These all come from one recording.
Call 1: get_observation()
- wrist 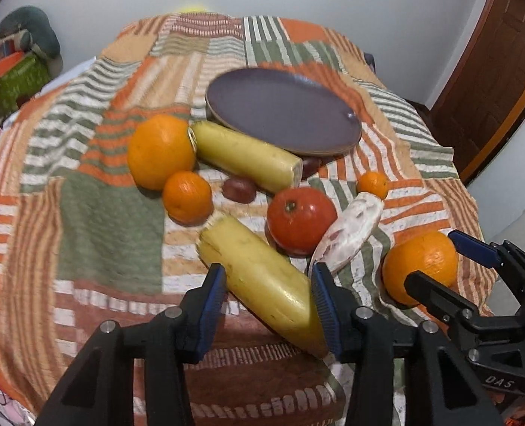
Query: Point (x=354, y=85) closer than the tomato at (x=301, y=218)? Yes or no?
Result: no
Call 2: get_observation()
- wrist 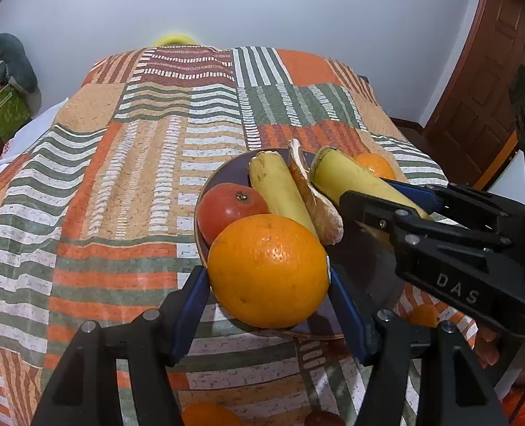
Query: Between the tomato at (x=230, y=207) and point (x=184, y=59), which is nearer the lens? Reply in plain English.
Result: From the camera's viewpoint, the closer of point (x=184, y=59) and the tomato at (x=230, y=207) is the tomato at (x=230, y=207).
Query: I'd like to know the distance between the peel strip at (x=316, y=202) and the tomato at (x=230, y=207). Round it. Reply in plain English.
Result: The actual distance between the peel strip at (x=316, y=202) and the tomato at (x=230, y=207) is close to 6 centimetres.
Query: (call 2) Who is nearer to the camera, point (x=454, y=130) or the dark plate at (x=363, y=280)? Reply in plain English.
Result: Checking point (x=454, y=130) against the dark plate at (x=363, y=280), the one with less depth is the dark plate at (x=363, y=280).
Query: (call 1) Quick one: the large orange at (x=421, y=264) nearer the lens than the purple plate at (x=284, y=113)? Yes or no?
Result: yes
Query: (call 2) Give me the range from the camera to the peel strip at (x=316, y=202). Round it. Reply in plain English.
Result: Along the camera's viewing axis, the peel strip at (x=316, y=202) is 16 centimetres out.
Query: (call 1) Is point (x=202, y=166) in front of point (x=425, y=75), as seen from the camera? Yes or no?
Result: yes
